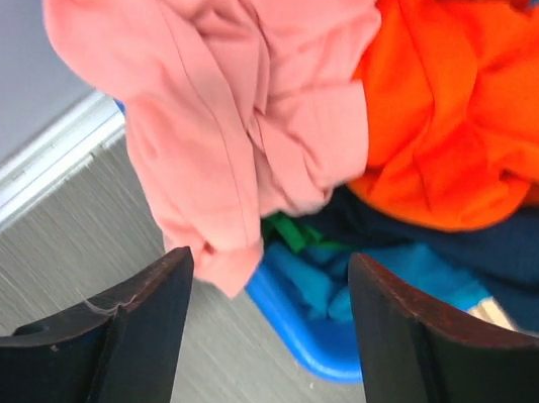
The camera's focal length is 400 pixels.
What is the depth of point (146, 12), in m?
0.172
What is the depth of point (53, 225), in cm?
35.3
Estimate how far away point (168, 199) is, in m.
0.205
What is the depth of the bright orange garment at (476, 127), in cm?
21.3
